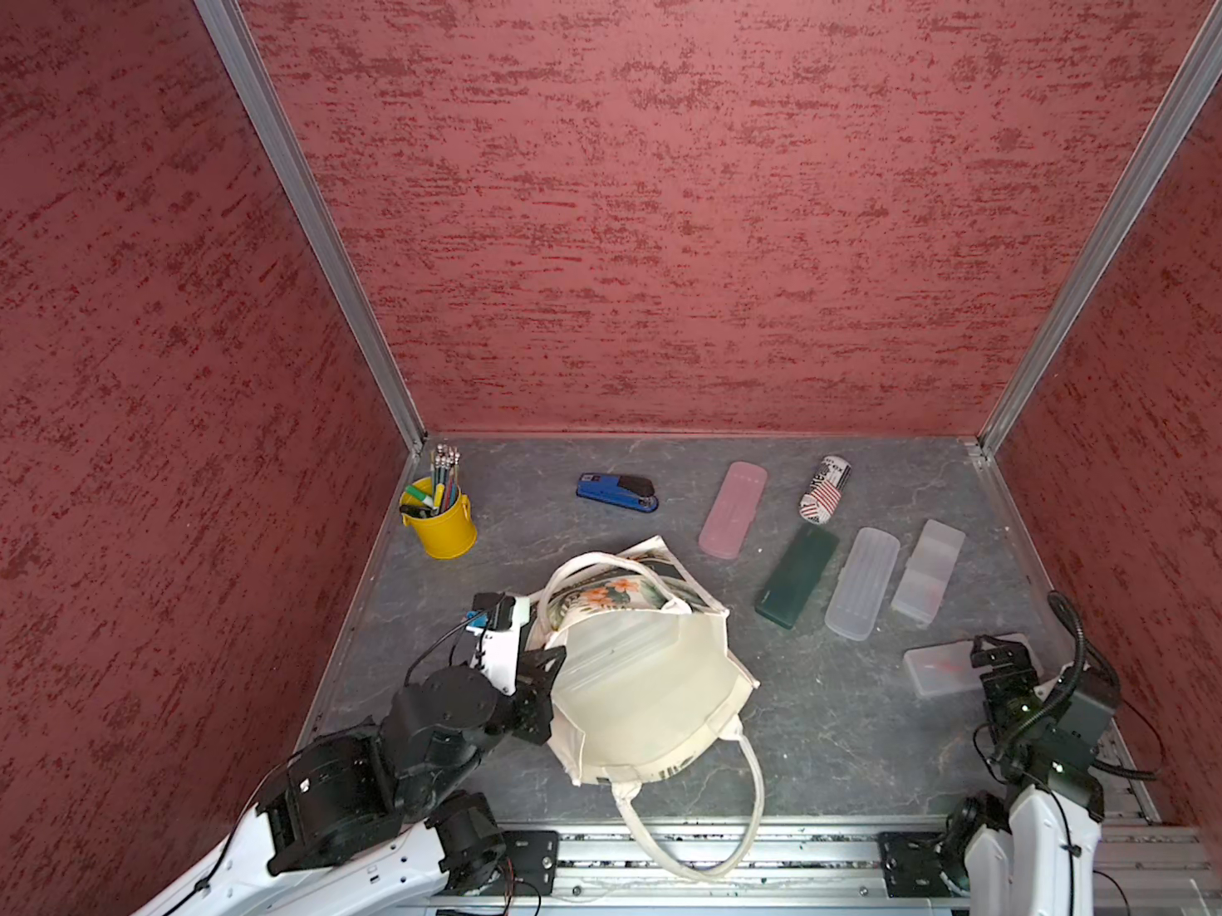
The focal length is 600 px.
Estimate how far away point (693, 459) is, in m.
1.201
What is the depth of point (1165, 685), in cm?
83.0
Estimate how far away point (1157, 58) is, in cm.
76.0
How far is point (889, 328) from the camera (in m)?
1.058
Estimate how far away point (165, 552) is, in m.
0.661
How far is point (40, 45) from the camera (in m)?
0.527
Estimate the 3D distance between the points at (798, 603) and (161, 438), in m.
0.868
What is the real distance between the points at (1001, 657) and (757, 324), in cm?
64.2
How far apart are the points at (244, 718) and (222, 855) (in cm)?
41.2
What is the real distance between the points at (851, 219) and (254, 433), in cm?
89.7
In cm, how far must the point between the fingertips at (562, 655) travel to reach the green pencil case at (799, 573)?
49.9
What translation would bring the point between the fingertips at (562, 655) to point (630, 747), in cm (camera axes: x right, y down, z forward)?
6.6, 14.6, 10.6
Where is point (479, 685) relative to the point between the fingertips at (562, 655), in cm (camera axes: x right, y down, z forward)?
-3.0, -2.7, -18.9
